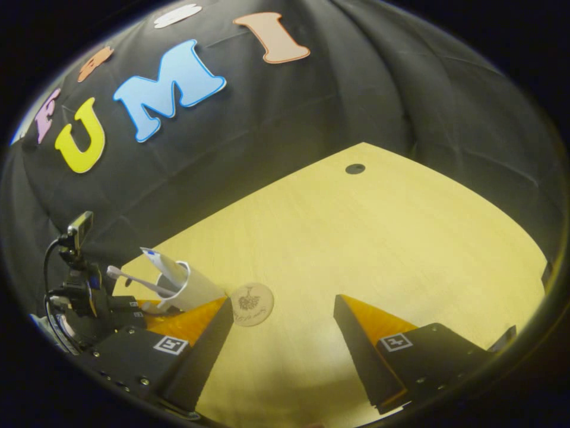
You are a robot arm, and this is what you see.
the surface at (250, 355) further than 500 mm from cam Nope
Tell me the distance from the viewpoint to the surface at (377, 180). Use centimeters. 39.0
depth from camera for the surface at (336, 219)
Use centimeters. 35.5
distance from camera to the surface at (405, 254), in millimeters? 231
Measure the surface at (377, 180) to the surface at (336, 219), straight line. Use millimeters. 151
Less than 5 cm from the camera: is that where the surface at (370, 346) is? Nope
